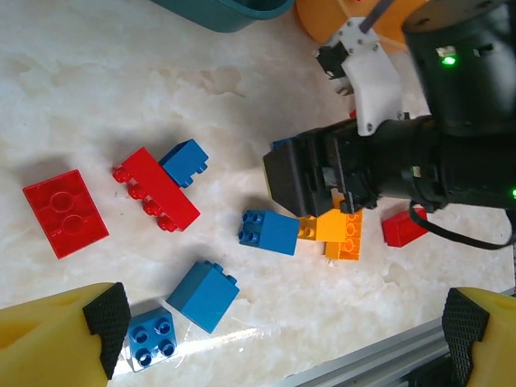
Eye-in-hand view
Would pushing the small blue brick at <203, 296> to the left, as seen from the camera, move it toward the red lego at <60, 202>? yes
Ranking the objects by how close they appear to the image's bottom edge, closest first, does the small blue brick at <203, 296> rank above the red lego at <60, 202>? yes
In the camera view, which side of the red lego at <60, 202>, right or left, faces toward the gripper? right
